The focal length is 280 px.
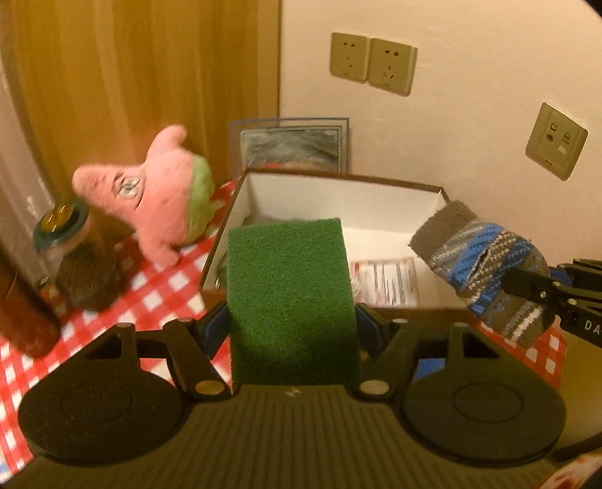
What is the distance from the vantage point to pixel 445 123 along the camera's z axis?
368 millimetres

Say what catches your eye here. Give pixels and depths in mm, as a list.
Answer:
- printed paper sheet [384,280]: 404 mm
- red-and-white checked cloth [166,290]: 402 mm
- open white-lined cardboard box [339,196]: 457 mm
- dark green lid [60,226]: 275 mm

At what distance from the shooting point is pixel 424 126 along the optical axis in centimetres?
40.0

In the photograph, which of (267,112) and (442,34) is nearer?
(442,34)

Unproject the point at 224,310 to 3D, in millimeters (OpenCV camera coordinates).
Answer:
(-32, 33, 128)

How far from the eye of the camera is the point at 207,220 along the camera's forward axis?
0.462 metres

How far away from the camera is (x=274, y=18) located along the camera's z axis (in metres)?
0.441

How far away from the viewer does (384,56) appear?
370 mm

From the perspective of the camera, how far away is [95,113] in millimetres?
314

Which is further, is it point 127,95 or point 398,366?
point 127,95

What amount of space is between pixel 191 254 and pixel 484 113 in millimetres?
521

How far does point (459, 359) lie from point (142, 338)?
0.101 metres

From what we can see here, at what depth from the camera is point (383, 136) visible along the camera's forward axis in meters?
0.467

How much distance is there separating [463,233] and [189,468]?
228mm

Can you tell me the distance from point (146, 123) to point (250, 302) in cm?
40.9

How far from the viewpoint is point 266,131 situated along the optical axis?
1.508 ft

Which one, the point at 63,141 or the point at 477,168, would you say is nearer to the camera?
the point at 63,141

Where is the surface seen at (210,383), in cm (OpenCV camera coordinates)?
(-2.1, 3.6, 6.2)
